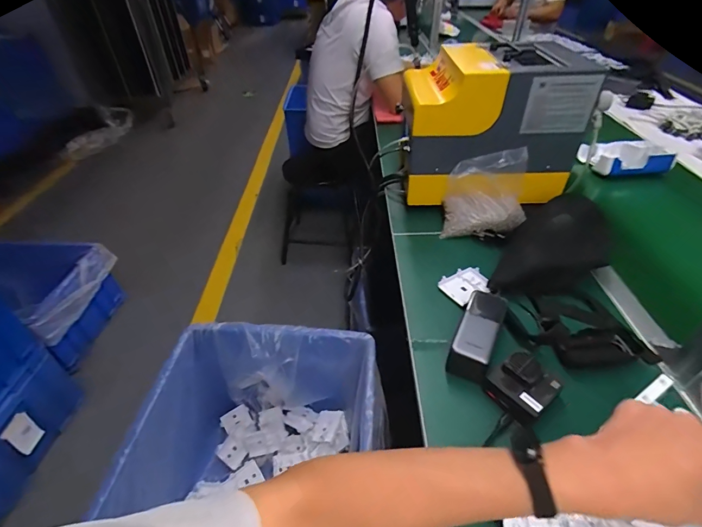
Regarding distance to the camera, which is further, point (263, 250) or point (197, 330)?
point (263, 250)

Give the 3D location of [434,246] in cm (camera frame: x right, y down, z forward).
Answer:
(16.9, -3.3, 74.8)

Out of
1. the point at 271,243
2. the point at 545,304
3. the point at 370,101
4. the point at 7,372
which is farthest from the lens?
the point at 271,243

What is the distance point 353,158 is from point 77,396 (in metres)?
1.232

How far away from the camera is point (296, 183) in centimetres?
151.9

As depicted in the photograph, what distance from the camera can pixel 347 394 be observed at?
2.868ft

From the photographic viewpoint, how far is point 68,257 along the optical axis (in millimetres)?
1333

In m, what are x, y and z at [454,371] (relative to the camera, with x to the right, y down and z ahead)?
(0.147, 0.153, 0.526)

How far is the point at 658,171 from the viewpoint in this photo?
0.866m

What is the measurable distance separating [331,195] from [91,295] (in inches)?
38.15

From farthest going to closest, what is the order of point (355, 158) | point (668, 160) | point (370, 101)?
point (355, 158) > point (370, 101) > point (668, 160)

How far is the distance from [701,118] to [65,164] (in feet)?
9.917

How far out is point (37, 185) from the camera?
202.6 centimetres

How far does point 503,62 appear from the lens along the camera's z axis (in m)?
0.651

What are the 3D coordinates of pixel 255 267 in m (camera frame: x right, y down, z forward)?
(-0.427, 0.016, 1.667)

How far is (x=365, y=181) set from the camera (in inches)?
60.68

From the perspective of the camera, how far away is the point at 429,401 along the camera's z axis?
1.723 ft

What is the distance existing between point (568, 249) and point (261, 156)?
75.72 inches

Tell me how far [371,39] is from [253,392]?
95.4 cm

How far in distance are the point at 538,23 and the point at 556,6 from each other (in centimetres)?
10.8

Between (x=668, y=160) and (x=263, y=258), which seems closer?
(x=668, y=160)

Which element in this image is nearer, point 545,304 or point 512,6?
point 545,304

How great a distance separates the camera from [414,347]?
0.557 meters
